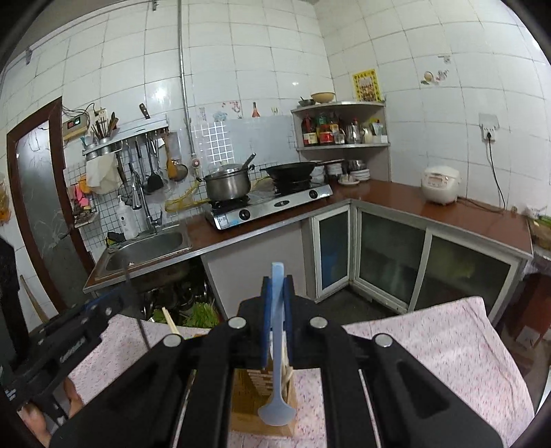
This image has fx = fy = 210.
How far does the point at <191, 280> lie from the point of view of this shot, in cm? Tell me briefly.
136.1 centimeters, roughly.
How far apart are the point at <248, 282> and the point at <384, 123> in real space, point to point, in cm? Answer in a sentence.
It comes to 149.6 centimeters.
What's the camera depth reading for the point at <250, 402>, in cm? Answer in a sentence.
That's 25.4 centimeters.
Which sits closer to the camera, the point at <384, 123> or the point at <440, 288>, in this frame? Answer in a sentence.
The point at <440, 288> is nearer the lens.
Need the farther of the point at <198, 251> and the point at <391, 154> from the camera. Answer in a sentence.
The point at <391, 154> is further.
